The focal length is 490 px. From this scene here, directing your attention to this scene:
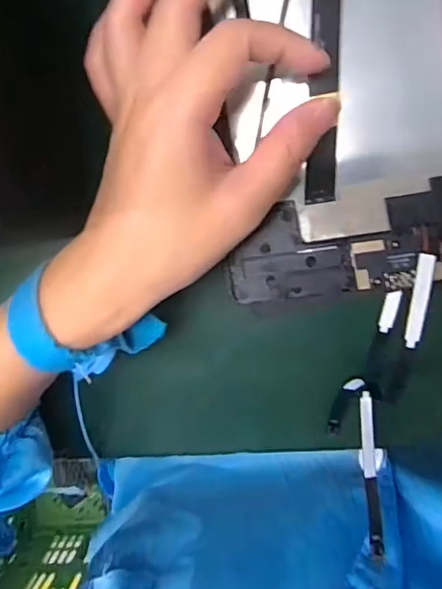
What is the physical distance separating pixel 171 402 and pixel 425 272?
17.5cm

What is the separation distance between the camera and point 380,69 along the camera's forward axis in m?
0.201

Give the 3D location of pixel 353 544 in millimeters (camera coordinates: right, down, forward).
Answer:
(64, 114, 275)

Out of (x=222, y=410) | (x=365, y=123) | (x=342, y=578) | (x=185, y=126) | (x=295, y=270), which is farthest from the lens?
(x=222, y=410)

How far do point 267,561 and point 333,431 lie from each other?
0.069 meters

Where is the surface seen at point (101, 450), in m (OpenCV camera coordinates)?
(-0.074, 0.088, 0.325)

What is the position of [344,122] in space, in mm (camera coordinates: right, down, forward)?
(56, -79, 208)

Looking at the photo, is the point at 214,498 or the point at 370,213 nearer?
the point at 370,213

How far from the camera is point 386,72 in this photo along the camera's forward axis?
0.201 m

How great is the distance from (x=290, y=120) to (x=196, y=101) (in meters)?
0.040

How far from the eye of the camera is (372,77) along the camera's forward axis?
20.2 centimetres

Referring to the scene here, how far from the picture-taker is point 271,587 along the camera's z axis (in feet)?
0.869

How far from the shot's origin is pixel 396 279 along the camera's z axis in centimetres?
22.1

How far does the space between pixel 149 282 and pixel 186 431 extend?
154mm

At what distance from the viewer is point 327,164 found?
0.704 feet

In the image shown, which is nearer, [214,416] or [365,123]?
[365,123]

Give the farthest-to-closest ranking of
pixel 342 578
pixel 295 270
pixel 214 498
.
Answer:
pixel 214 498
pixel 342 578
pixel 295 270

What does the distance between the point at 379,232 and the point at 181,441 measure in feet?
0.606

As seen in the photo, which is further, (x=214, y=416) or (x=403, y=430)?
(x=214, y=416)

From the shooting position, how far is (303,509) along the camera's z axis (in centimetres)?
31.3

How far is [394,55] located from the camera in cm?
19.9

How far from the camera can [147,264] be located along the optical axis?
0.191m

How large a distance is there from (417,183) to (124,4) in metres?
0.146
